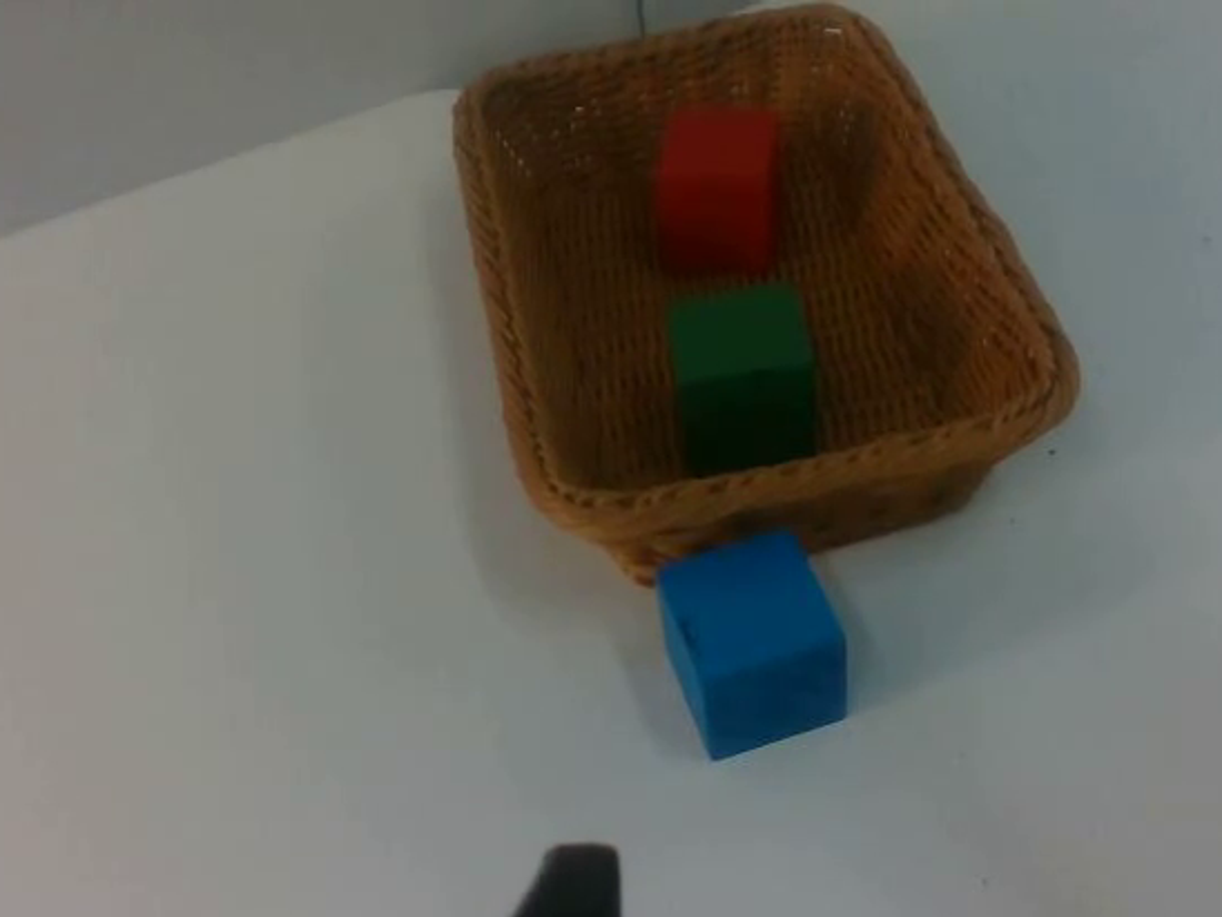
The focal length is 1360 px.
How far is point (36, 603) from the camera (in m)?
0.534
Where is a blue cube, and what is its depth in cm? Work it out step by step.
Pixel: (752, 639)
Endpoints: (725, 547), (786, 736)
Size in the image = sqrt((786 - 725)^2 + (736 - 547)^2) = 199 px
Physical size ≈ 6.6 cm
Distance = focal length * physical size / size in the image = 1360 * 6.6 / 199 = 45.1 cm
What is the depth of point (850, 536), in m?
0.502
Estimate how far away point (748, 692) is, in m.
0.432
